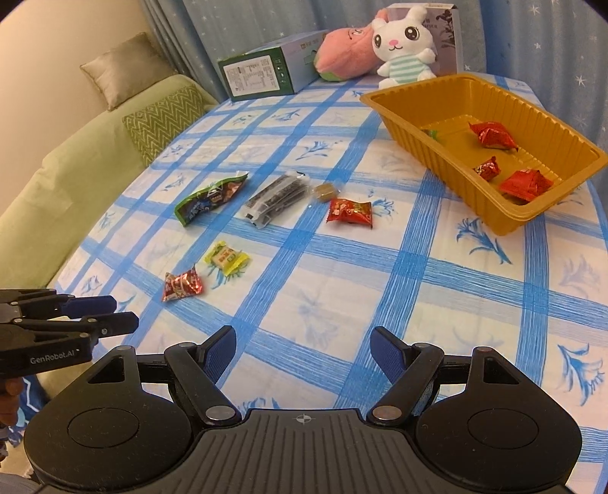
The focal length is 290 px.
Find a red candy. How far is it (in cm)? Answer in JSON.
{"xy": [181, 286], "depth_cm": 28.3}
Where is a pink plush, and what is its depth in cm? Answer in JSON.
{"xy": [345, 53], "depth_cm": 49.6}
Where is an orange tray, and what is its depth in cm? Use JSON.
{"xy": [436, 151], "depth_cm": 22.8}
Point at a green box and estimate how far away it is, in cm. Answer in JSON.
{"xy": [262, 74], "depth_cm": 56.8}
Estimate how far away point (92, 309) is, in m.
0.209
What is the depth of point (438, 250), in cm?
24.0
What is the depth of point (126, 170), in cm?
120.4
